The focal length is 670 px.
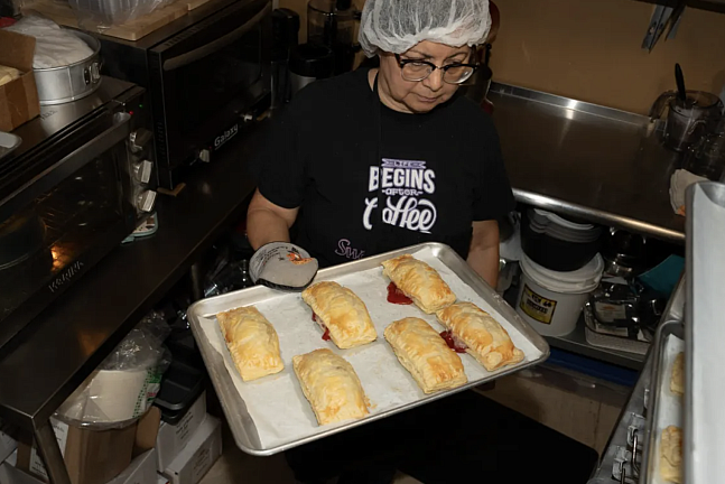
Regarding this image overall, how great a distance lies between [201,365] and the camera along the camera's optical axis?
2193 mm

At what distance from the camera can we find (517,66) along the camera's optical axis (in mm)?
2824

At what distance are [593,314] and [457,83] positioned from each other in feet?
5.30

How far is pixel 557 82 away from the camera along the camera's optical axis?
280 centimetres

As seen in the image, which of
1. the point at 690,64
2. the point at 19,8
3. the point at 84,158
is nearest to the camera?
the point at 84,158

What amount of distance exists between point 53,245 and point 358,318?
0.78 metres

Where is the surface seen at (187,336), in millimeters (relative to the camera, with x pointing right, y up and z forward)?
(-584, -317, 2218)

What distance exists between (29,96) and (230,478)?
1.49m

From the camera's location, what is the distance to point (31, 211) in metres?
1.55

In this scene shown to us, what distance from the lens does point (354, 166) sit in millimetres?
1667

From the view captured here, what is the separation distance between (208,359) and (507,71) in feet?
6.42

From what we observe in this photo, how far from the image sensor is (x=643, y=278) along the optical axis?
2843 millimetres

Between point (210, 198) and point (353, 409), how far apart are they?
1038 mm

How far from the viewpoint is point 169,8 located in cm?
193

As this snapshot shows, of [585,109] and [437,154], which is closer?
[437,154]

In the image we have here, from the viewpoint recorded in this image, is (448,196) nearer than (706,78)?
Yes

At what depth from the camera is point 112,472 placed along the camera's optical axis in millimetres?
1911

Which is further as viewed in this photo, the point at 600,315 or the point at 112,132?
the point at 600,315

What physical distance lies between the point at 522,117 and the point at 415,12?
4.70 feet

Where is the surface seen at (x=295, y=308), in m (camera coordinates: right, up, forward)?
(-0.16, -0.16, 1.61)

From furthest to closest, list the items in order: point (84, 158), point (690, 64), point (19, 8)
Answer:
point (690, 64) > point (19, 8) > point (84, 158)

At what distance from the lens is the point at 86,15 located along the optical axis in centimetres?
185

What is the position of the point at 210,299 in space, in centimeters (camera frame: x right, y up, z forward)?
(-36, -14, 157)
